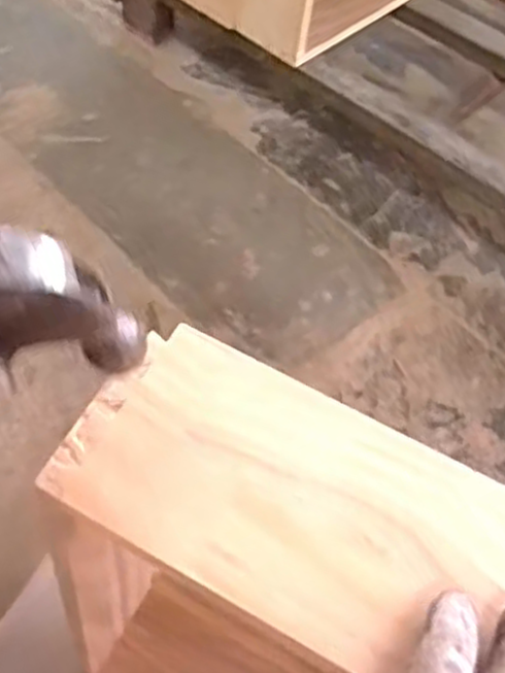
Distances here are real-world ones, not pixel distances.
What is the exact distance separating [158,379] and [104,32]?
1003mm

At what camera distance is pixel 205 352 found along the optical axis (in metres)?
0.44

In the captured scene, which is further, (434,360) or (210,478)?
(434,360)

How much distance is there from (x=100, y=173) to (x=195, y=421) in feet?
2.50

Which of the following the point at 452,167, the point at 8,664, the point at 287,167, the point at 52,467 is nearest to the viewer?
the point at 52,467

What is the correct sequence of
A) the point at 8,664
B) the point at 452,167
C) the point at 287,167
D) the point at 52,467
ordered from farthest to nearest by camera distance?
1. the point at 287,167
2. the point at 452,167
3. the point at 8,664
4. the point at 52,467

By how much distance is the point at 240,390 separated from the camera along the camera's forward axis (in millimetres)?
424

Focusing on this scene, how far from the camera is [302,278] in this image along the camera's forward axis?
3.330 ft

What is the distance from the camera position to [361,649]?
368mm

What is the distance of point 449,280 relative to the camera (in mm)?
1050

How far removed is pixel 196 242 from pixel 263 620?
708mm

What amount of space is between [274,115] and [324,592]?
924 millimetres

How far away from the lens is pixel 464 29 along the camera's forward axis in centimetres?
121.2

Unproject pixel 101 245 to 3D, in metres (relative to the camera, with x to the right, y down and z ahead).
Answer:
(-0.193, -0.117, 1.020)

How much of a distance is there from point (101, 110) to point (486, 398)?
2.217ft

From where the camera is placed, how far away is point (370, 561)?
0.39 metres

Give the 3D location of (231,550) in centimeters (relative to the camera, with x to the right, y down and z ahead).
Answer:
(-1.0, 9.8, 38.3)

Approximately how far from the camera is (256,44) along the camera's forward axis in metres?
1.08

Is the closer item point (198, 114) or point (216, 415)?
point (216, 415)

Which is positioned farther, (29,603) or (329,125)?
(329,125)

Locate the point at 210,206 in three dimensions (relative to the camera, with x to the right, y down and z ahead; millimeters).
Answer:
(-56, -174, 1070)

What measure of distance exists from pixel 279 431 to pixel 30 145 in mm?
836

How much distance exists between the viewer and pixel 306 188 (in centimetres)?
111.4
